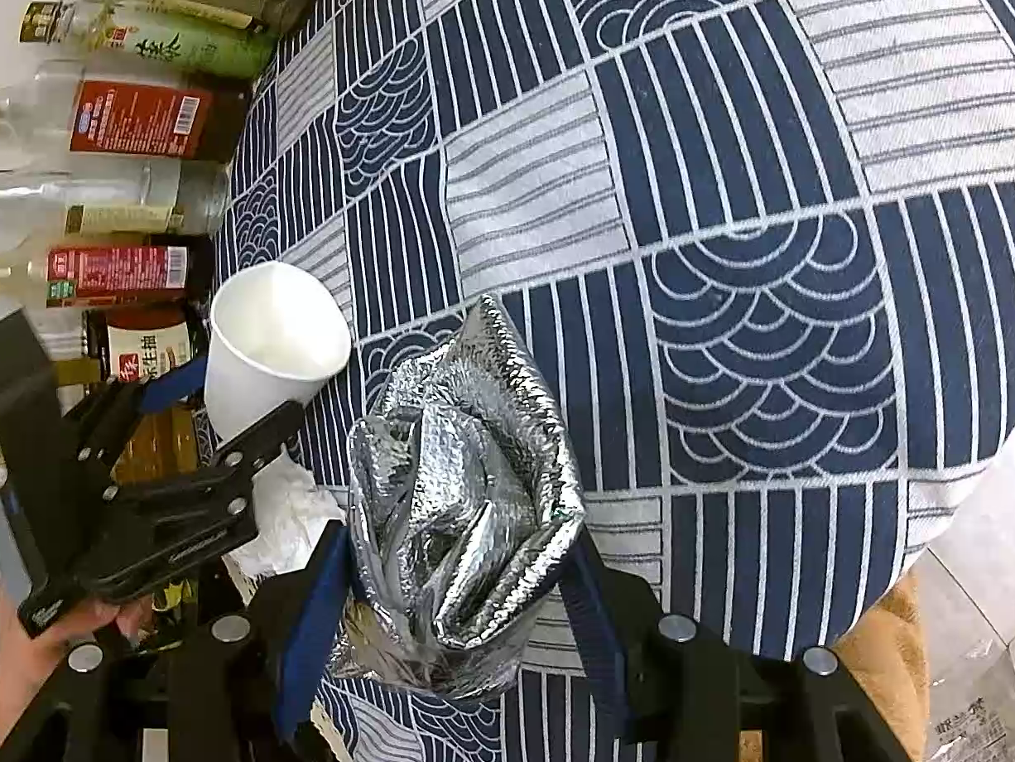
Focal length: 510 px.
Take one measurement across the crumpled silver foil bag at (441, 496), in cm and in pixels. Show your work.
True span: about 5.0 cm
Edge pixels: (349, 489), (584, 508)
Span in the image = sqrt((584 - 349)^2 + (508 - 489)^2) = 236 px
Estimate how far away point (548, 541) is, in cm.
9.6
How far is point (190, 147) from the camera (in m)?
0.329
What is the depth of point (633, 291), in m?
0.149
